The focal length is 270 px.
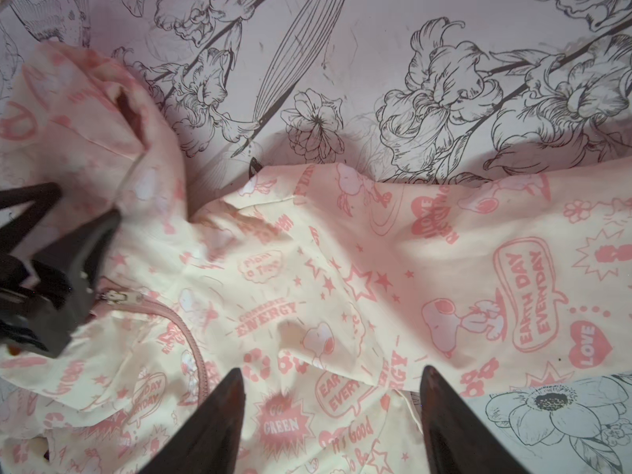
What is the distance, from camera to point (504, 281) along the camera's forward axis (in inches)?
6.85

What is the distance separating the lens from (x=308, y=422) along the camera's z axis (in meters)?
0.235

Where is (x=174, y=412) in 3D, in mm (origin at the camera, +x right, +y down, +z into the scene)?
(-153, 178, 304)

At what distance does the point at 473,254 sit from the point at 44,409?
490 millimetres

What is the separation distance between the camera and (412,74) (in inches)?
8.05

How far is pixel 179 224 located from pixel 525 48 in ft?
0.992

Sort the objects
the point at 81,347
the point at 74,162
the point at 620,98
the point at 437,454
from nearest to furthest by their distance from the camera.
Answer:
the point at 437,454 < the point at 620,98 < the point at 74,162 < the point at 81,347

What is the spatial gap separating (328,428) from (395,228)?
16.6 cm

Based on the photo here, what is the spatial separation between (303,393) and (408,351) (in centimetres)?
11.5

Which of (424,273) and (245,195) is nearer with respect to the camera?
(424,273)

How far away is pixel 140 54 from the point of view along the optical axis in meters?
0.273

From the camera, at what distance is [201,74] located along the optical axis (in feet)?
0.844

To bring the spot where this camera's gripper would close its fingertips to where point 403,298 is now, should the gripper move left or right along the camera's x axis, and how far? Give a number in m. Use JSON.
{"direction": "right", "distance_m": 0.054}

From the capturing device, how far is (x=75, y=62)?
248mm

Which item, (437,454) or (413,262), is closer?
(437,454)

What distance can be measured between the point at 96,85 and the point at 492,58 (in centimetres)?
33.0

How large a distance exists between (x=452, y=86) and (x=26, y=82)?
1.161ft

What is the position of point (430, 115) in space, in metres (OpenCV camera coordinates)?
(0.091, -0.090, 0.205)

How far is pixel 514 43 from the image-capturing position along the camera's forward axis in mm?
182

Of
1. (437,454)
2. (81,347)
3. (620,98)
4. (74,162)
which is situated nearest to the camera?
(437,454)

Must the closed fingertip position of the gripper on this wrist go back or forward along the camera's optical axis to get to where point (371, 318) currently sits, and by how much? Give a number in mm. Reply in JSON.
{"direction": "forward", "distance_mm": 83}

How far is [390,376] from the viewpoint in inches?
7.13

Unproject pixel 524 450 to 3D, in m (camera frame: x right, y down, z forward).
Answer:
(0.181, 0.173, 0.223)

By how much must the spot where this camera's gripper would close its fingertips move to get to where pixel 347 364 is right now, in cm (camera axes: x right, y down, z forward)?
(1.9, 4.6, 11.7)

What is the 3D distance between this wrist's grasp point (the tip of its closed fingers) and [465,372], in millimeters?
128

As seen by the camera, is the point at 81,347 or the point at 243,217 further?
the point at 81,347

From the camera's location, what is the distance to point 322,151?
0.771 ft
